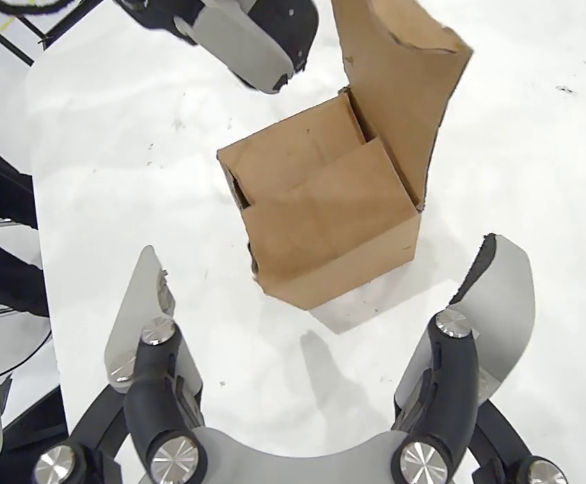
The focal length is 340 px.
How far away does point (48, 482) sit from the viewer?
0.218ft

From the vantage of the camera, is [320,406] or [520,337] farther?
[320,406]

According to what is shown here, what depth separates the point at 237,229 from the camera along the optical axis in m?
0.276

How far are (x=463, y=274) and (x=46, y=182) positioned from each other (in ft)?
1.455

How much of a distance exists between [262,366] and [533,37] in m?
0.315

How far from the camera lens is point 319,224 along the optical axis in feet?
0.530

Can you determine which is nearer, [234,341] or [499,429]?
[499,429]

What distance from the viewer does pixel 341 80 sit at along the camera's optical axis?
0.942 ft

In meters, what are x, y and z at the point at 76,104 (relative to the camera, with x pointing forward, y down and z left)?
(0.430, -0.172, 0.277)

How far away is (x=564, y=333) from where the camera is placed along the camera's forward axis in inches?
6.79

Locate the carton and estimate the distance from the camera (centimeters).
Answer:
[334,206], 16.1 centimeters

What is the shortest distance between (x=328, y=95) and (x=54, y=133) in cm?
35.5

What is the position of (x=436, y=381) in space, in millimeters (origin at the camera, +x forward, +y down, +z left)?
(72, 31, -30)

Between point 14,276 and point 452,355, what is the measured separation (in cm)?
92.4

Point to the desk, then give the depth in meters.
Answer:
(584, 191), 0.190 meters

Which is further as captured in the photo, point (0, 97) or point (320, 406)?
point (0, 97)

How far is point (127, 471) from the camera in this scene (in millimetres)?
237

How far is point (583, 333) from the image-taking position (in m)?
0.169

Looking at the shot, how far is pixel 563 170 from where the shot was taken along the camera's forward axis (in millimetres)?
198
